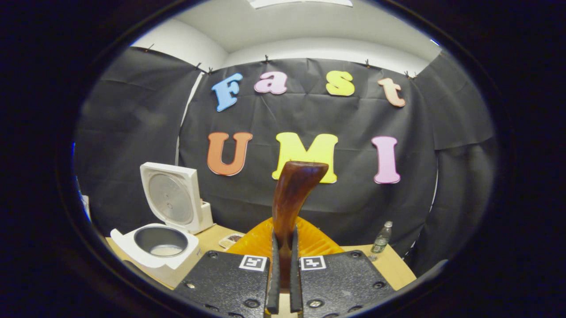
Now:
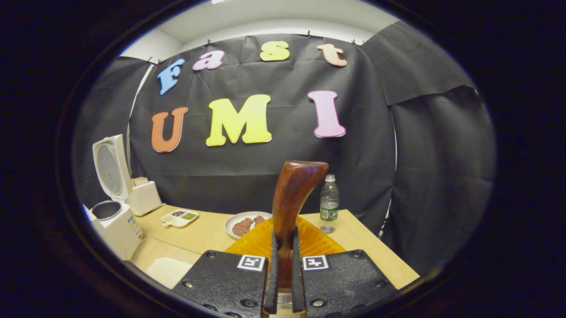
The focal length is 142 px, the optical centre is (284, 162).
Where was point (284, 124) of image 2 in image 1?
[349, 168]
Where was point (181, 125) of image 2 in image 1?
[245, 152]
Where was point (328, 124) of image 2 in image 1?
[387, 171]
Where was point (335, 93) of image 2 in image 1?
[395, 140]
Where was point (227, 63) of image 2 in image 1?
[292, 90]
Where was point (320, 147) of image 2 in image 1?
[377, 191]
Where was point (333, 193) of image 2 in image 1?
[386, 233]
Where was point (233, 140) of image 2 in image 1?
hidden
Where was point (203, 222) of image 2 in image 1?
hidden
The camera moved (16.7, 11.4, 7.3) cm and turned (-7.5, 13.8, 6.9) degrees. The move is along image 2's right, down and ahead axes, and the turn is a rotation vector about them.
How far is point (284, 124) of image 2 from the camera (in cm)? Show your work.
In image 1: (349, 168)
Lens distortion: too large to triangulate
Depth ≈ 67.8 cm
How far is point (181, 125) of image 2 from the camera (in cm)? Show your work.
In image 1: (245, 152)
Lens distortion: too large to triangulate
Depth ≈ 63.7 cm
